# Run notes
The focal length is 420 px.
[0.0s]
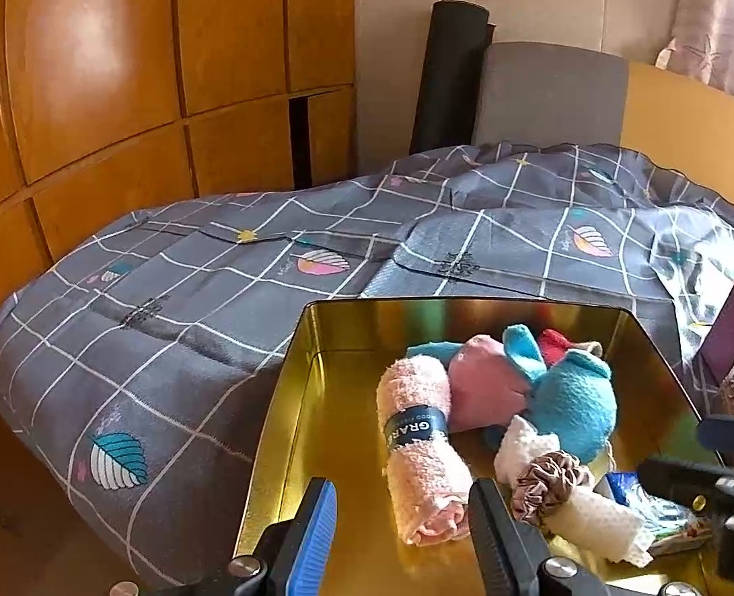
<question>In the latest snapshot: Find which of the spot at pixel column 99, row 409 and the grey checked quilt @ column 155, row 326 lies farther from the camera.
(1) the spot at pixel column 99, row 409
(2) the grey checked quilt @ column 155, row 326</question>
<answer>2</answer>
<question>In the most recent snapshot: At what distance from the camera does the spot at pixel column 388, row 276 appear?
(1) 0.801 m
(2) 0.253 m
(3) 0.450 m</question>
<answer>3</answer>
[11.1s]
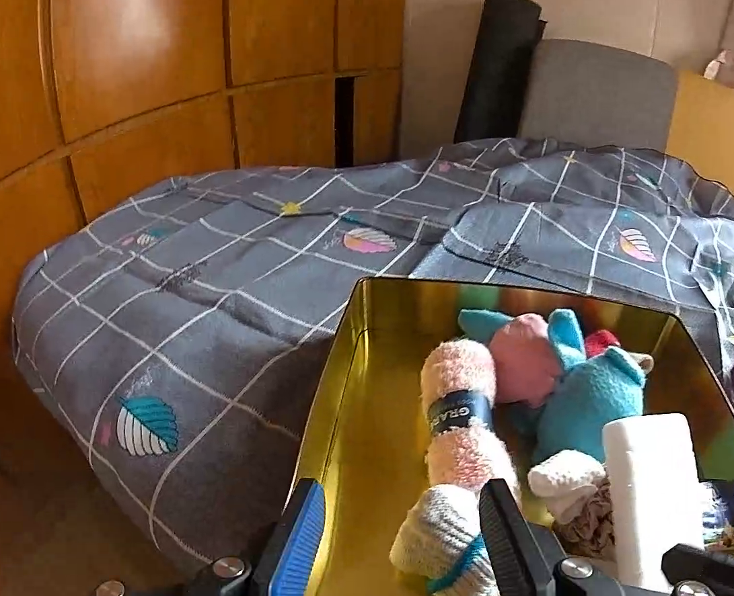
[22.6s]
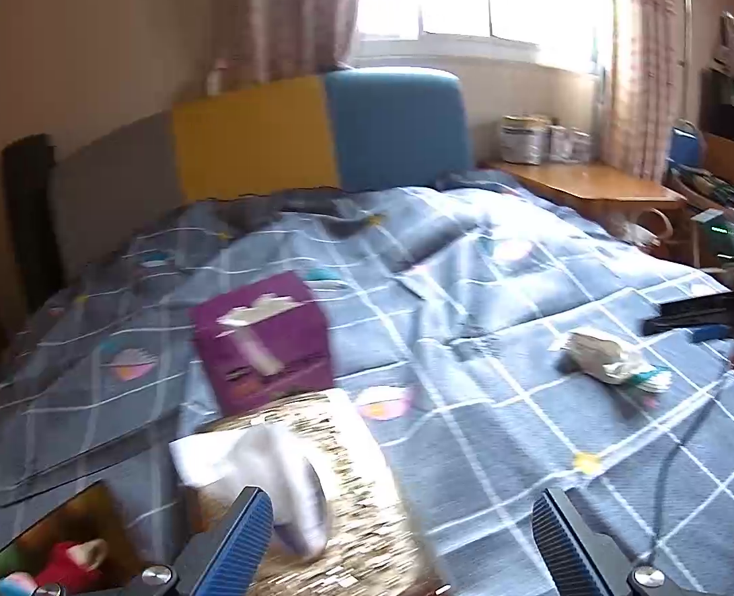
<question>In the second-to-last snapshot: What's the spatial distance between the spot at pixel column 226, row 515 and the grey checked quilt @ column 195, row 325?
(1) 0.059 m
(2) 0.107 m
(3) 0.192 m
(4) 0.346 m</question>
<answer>3</answer>
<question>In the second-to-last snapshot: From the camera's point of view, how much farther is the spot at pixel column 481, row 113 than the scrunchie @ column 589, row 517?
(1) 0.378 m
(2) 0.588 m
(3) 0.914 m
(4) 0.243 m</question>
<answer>3</answer>
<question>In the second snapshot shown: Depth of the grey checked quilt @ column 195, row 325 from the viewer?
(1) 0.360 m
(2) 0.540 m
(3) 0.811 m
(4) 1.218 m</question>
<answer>1</answer>
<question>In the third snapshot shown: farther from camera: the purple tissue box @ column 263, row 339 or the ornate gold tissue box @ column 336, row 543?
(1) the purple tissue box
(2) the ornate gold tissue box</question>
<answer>1</answer>
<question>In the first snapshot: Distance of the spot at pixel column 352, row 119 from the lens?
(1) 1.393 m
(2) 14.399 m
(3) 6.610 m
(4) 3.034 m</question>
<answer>1</answer>
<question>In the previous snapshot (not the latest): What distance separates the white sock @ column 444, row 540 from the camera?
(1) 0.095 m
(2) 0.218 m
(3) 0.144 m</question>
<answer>3</answer>
